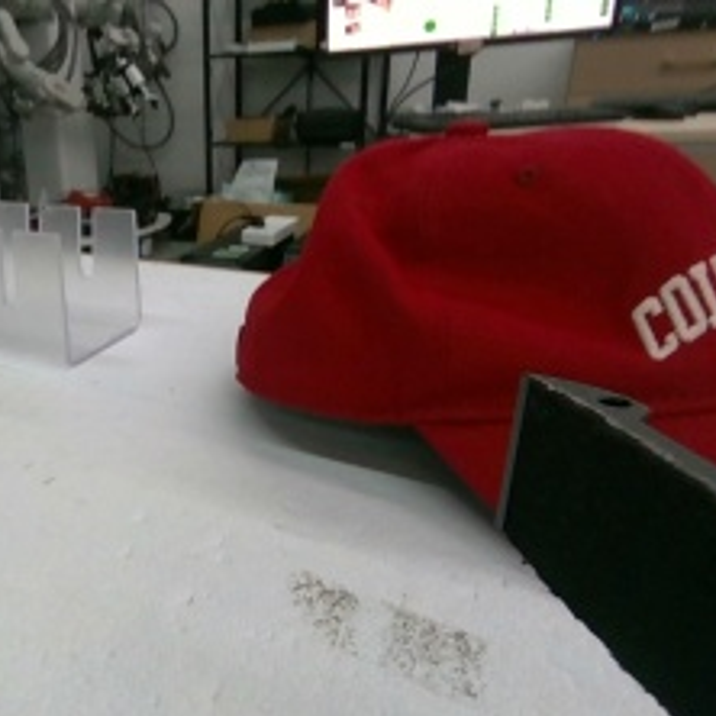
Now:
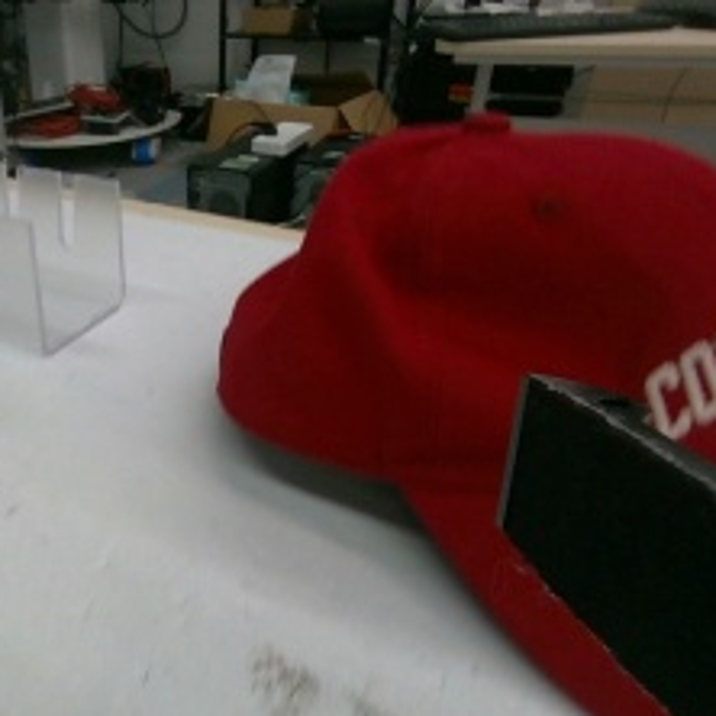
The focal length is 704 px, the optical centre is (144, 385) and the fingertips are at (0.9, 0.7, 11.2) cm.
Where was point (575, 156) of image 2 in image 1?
[548, 140]
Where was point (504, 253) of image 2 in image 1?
[494, 217]
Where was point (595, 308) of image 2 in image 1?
[579, 256]
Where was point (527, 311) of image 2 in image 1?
[519, 265]
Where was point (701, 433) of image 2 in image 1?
[688, 349]
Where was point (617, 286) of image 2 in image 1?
[597, 235]
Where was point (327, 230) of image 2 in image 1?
[333, 217]
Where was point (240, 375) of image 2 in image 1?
[258, 350]
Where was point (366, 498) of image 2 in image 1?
[385, 460]
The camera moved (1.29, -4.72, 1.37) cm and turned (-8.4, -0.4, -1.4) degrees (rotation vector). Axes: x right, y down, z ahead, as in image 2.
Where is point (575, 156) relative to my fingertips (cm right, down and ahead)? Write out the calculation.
Match in image 1: (548, 140)
Lens distortion: small
Without the rotation = (548, 140) rotated by (8.4, 0.4, 1.4) degrees = (589, 27)
Shift in y = 27 - 156 = -129 px
Pixels from centre = 27 - 385 = -358 px
Depth = (focal length · move down - pixels from centre · move ahead) / shift = (704 · (-4.72) - (-358) · 1.37) / (-129) = (-3322.88 - (-490.46)) / (-129) = -2832.42 / (-129) = 22.0 cm
Right of the camera ≈ 13.7 cm
Down from the camera ≈ -7.2 cm
Offset = (right, down, depth) - fingertips = (13.7, -7.2, 22.0) - (0.9, 0.7, 11.2) = (12.8, -7.9, 10.8) cm
Between the fingers? no
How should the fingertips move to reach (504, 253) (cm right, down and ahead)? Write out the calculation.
Match in image 1: (494, 217)
Lens distortion: small
Without the rotation = (494, 217) rotated by (8.4, 0.4, 1.4) degrees = (522, 112)
Shift in y = 112 - 253 = -141 px
Pixels from centre = 112 - 385 = -273 px
Depth = (focal length · move down - pixels from centre · move ahead) / shift = (704 · (-4.72) - (-273) · 1.37) / (-141) = (-3322.88 - (-374.01)) / (-141) = -2948.87 / (-141) = 20.9 cm
Right of the camera = (x - centre x) · depth / focal length = (504 - 144) · 20.9 / 704 = 10.7 cm
Down from the camera = (y - centre y) · depth / focal length = (253 - 385) · 20.9 / 704 = -3.9 cm
Offset = (right, down, depth) - fingertips = (10.7, -3.9, 20.9) - (0.9, 0.7, 11.2) = (9.8, -4.6, 9.7) cm
Between the fingers? no
